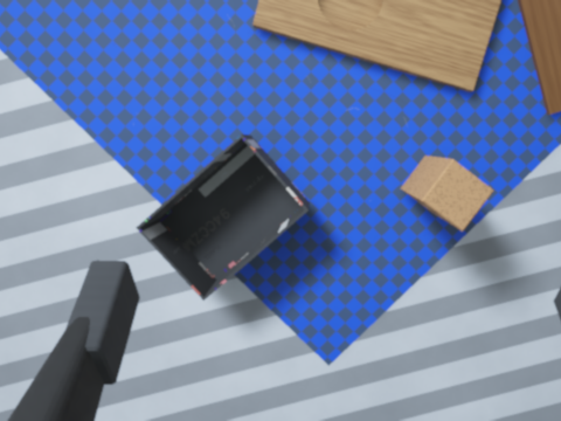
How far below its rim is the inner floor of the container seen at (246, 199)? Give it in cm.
4.3cm
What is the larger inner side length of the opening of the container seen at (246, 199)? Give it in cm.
8.3cm
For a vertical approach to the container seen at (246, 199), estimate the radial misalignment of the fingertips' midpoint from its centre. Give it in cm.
6.8cm
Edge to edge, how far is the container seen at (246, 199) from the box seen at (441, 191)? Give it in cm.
6.3cm
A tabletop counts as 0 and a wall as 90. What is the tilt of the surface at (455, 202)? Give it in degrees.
0 deg
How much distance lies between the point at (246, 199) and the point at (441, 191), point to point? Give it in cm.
14.1cm
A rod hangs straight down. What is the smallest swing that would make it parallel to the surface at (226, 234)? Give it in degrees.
90 deg
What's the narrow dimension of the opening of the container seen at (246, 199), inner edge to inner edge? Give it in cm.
5.7cm
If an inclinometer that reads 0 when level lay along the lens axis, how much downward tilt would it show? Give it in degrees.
82 deg
